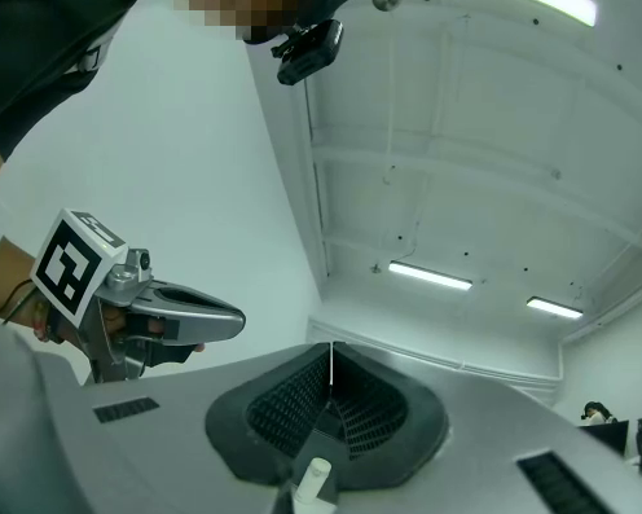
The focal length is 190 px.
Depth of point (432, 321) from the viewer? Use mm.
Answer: 3218 millimetres.
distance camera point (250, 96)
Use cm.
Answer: 109.1 centimetres.
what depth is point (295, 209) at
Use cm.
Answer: 257.8 centimetres.
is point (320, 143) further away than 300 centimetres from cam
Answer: No.
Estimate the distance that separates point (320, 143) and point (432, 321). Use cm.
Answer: 347.8 centimetres.
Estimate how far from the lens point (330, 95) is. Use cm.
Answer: 177.5 centimetres.
